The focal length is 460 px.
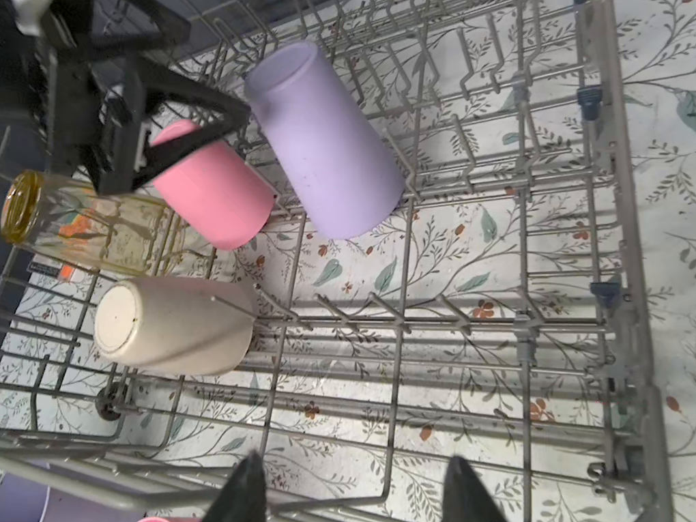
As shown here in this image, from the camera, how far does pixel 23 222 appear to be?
38.2cm

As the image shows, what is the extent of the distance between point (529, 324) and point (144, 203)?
0.372 meters

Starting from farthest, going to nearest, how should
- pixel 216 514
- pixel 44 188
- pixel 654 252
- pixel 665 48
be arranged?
1. pixel 44 188
2. pixel 665 48
3. pixel 654 252
4. pixel 216 514

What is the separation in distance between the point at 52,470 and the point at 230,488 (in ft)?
0.596

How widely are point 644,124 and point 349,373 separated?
0.968ft

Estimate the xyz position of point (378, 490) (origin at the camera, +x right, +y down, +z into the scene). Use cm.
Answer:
(2.2, 15.5, 35.1)

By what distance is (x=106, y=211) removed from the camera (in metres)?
0.427

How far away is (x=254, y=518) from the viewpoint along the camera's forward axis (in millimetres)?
80

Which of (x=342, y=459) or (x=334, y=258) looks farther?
(x=334, y=258)

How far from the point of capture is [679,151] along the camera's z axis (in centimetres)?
32.0

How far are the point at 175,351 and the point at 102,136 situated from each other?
17.7cm

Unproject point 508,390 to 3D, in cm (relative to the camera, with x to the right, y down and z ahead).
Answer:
(11.2, 8.3, 32.9)

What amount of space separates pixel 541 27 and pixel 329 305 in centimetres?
31.1

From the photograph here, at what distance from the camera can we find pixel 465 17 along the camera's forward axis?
45.7cm

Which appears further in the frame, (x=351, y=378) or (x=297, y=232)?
(x=297, y=232)

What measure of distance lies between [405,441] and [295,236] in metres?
0.218

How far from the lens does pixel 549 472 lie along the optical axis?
10.86 inches

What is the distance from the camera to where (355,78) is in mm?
499

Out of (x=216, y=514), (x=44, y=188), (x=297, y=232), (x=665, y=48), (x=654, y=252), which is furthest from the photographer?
(x=297, y=232)

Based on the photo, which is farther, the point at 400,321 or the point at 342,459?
the point at 342,459

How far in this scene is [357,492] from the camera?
35.8cm

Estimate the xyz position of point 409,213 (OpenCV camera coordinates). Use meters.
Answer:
(0.054, -0.041, 0.406)

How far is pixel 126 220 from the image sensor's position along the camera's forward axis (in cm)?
44.2
